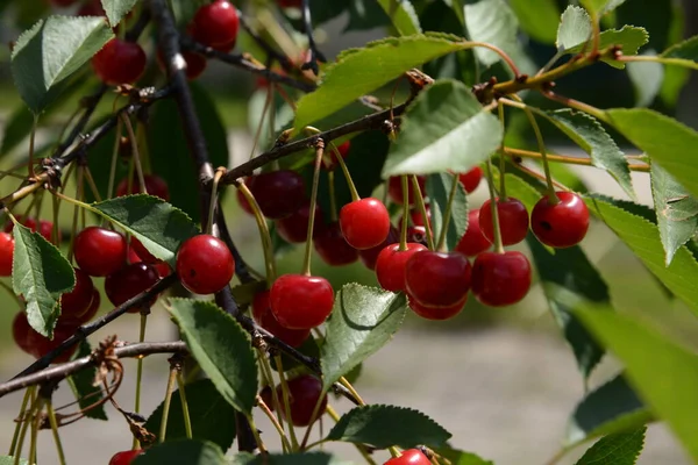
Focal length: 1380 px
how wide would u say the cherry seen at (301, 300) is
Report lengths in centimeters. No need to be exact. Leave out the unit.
2
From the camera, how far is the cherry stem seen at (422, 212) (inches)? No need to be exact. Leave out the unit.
17
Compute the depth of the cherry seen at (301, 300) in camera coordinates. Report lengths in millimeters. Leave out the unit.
432
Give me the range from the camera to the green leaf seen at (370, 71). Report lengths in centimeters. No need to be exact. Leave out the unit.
39
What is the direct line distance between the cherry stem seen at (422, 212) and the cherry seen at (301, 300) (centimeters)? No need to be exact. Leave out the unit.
5
